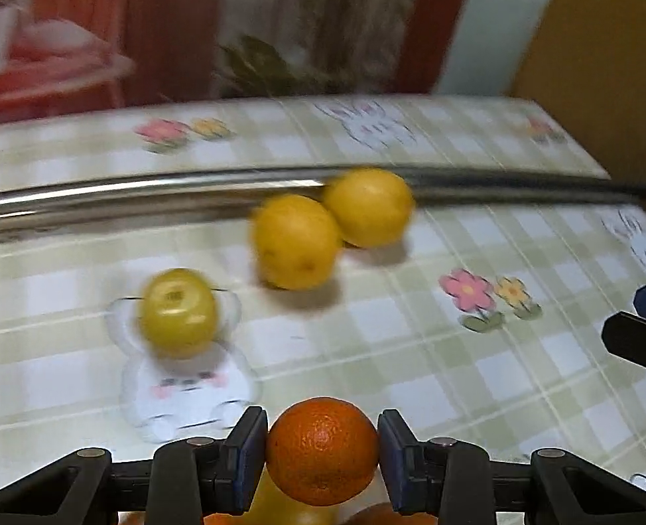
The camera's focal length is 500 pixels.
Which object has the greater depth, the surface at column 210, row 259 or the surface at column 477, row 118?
The surface at column 477, row 118.
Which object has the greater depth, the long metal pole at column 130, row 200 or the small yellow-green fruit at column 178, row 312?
The long metal pole.
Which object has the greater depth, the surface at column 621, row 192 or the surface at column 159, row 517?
The surface at column 621, row 192.
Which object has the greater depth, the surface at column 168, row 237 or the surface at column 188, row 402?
The surface at column 168, row 237.
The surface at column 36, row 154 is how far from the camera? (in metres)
0.352m.
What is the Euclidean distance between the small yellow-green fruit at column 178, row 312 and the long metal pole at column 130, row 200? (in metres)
0.114m.
